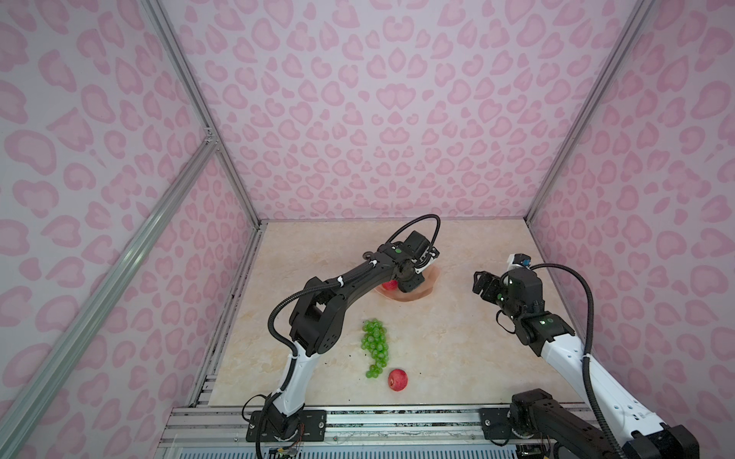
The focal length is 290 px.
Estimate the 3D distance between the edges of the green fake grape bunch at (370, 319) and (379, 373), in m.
0.156
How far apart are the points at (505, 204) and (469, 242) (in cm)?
24.0
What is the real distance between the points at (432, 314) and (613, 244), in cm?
57.4
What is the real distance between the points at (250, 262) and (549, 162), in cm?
120.0
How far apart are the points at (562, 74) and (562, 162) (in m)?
0.301
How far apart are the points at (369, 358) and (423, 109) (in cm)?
79.4
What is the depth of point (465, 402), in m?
0.792
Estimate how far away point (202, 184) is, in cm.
92.8
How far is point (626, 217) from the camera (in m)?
0.800
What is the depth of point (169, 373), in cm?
77.3
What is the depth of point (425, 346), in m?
0.884
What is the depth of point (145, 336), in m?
0.712
